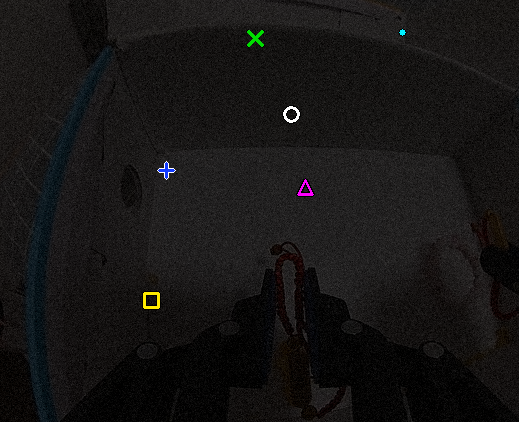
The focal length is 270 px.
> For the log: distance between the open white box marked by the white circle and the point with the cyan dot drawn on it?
Straight line: 30.6cm.
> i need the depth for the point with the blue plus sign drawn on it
The point with the blue plus sign drawn on it sits about 21.9cm away.
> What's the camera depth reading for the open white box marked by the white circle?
The open white box marked by the white circle sits about 19.4cm away.
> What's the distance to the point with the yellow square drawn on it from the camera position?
It's 17.7cm away.
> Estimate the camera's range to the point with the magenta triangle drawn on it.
It's 21.8cm away.
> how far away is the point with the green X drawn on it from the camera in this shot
Depth: 13.1cm.
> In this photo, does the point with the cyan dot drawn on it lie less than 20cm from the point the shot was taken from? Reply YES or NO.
NO
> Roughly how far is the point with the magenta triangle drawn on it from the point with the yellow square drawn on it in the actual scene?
It's about 15.2cm.
